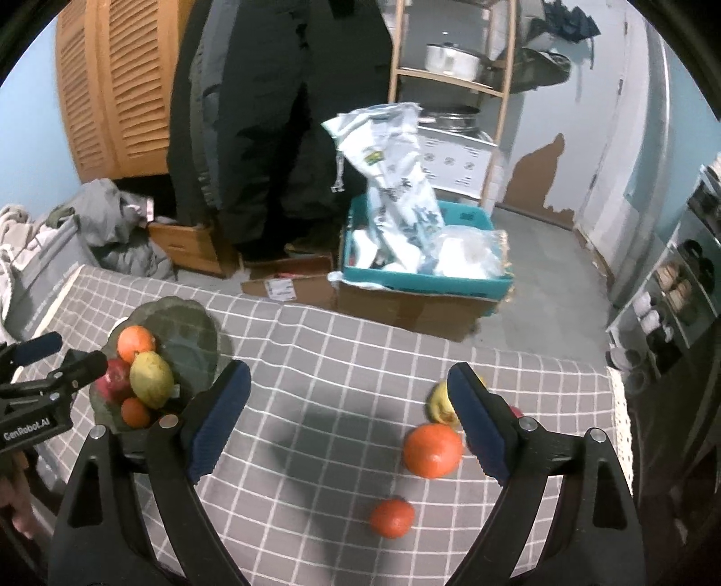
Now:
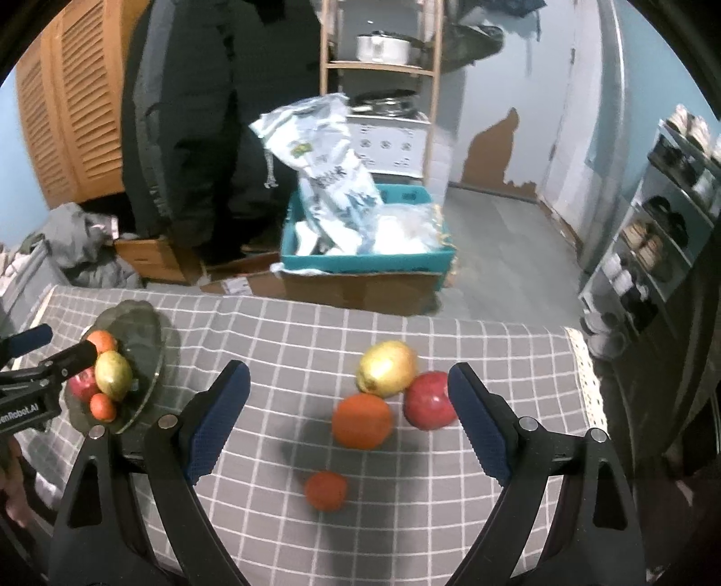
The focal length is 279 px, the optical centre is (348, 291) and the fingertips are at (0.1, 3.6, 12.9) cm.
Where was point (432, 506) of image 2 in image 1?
[454, 533]
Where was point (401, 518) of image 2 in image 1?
[421, 541]
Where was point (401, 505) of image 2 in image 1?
[422, 529]
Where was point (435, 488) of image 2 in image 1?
[457, 516]
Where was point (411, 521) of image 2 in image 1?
[430, 545]
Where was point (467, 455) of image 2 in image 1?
[491, 485]
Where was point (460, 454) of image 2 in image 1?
[485, 484]
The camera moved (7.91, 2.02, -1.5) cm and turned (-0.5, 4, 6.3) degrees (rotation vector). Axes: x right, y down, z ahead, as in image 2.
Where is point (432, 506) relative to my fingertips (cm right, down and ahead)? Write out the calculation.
In image 1: (454, 533)
Lens distortion: too large to triangulate
Estimated depth ≈ 23.5 cm
Right of the camera ≈ 9.5 cm
Down from the camera ≈ 24.4 cm
From the fingertips = (right, down, depth) - fingertips = (9.5, 24.4, 23.5) - (0.1, 3.6, 12.9) = (9.4, 20.8, 10.6) cm
If I closed now, would that point be between the fingertips? no
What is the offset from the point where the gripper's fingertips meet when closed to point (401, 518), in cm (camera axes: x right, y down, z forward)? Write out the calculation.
In image 1: (421, 541)
Lens distortion: too large to triangulate
Estimated depth ≈ 22.8 cm
Right of the camera ≈ 5.9 cm
Down from the camera ≈ 25.0 cm
From the fingertips = (right, down, depth) - fingertips = (5.9, 25.0, 22.8) - (0.1, 3.6, 12.9) = (5.8, 21.4, 9.9) cm
If I closed now, would that point be between the fingertips? no
